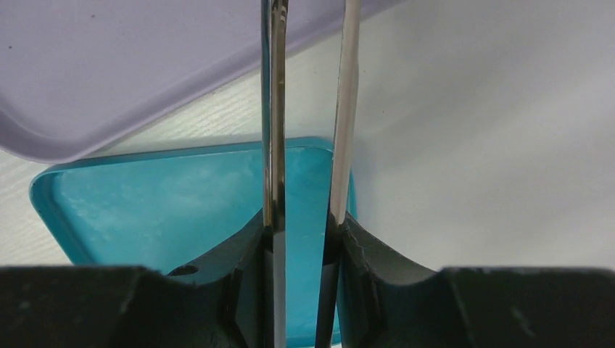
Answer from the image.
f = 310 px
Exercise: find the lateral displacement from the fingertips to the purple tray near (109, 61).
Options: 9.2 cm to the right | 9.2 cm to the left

9.2 cm to the left

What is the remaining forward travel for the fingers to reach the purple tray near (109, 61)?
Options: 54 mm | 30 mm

54 mm

